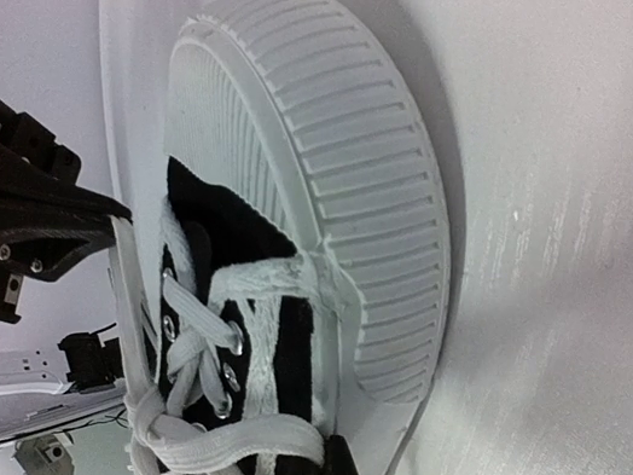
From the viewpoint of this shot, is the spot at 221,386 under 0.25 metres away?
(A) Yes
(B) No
A
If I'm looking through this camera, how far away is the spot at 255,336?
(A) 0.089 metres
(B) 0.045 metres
A
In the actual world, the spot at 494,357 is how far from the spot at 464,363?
0.010 metres.
